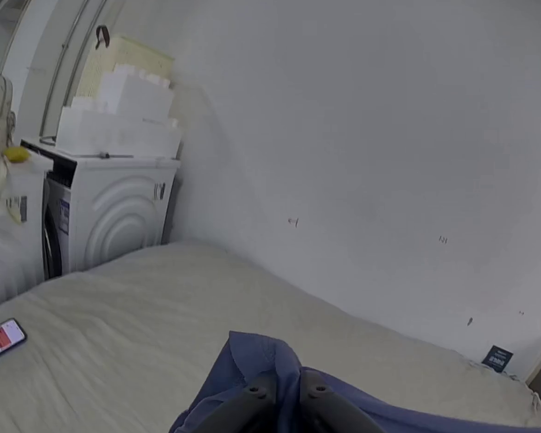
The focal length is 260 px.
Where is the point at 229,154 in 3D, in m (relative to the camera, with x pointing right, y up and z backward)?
(-0.202, 0.305, -1.267)

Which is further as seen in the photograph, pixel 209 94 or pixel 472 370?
pixel 209 94

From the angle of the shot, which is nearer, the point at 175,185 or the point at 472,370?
the point at 472,370

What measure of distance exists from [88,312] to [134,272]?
0.822 feet

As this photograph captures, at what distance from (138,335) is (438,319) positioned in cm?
121.7

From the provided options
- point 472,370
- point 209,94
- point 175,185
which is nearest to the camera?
point 472,370

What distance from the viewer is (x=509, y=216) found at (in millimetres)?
854

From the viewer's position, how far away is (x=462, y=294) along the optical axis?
95.0 centimetres

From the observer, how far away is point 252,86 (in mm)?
1195

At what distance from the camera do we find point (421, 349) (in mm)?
913

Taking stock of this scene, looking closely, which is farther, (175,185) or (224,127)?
(175,185)

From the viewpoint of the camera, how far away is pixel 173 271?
0.899 meters

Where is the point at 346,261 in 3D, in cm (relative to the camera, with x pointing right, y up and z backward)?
(33.9, -19.6, -112.5)

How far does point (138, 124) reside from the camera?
0.947 m

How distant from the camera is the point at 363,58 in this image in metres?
1.014

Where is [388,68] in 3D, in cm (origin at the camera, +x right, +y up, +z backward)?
(49.8, 67.7, -98.4)

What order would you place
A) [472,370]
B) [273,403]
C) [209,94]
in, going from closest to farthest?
[273,403], [472,370], [209,94]

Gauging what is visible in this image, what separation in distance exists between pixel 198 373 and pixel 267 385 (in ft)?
1.772

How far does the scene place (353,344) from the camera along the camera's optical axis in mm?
835

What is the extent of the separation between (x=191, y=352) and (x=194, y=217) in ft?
2.912

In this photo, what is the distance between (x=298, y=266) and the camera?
1.201 metres

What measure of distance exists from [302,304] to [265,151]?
0.699 metres

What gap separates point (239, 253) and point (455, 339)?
1173mm
